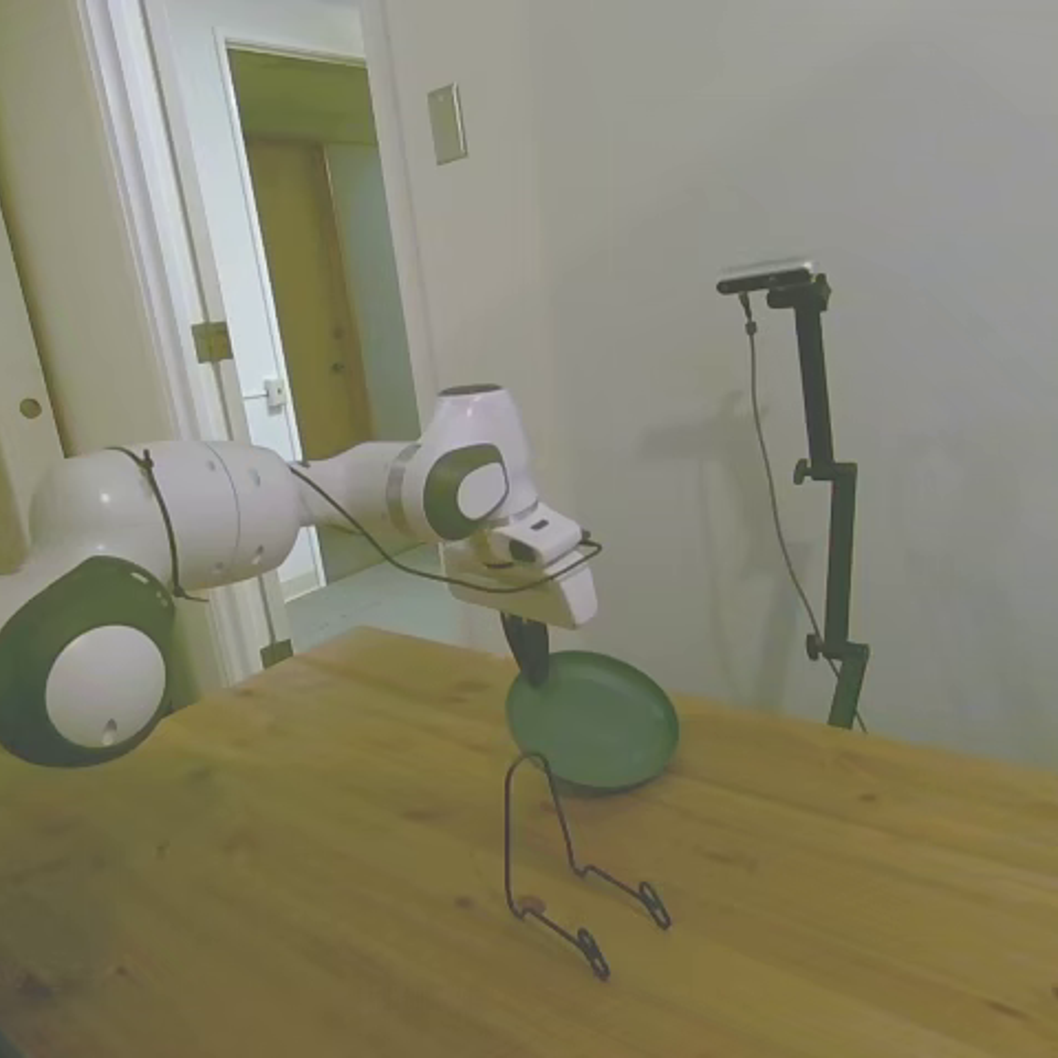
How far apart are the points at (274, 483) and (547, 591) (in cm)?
35.1
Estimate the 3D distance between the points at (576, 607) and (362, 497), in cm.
23.6
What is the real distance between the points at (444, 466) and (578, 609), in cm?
20.8
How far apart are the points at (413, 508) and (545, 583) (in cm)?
17.7
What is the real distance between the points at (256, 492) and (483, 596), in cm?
40.8
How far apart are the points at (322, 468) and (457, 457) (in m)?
0.132
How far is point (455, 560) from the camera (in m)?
0.982
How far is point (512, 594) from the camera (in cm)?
92.9
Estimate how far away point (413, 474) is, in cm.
78.3
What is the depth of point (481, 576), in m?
0.957
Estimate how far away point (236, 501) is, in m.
0.595
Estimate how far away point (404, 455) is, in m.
0.803
